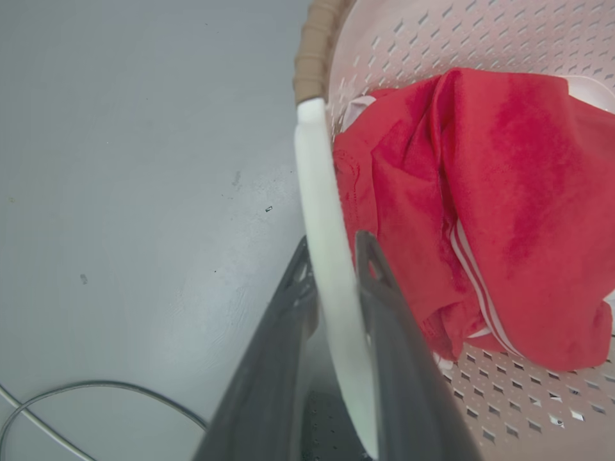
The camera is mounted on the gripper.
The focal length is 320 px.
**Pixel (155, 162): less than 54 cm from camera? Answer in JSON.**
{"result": true}

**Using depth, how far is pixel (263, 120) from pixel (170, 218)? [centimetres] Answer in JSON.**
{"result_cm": 16.9}

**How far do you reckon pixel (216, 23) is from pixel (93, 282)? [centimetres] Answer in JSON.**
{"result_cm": 35.6}

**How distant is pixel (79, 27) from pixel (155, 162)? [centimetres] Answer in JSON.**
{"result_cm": 20.7}

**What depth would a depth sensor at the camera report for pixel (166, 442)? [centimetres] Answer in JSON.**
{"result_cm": 38.0}

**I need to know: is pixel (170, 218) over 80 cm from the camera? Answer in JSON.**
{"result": false}

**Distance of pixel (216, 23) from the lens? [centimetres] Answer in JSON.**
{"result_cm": 40.6}

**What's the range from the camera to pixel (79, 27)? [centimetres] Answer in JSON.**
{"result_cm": 41.7}

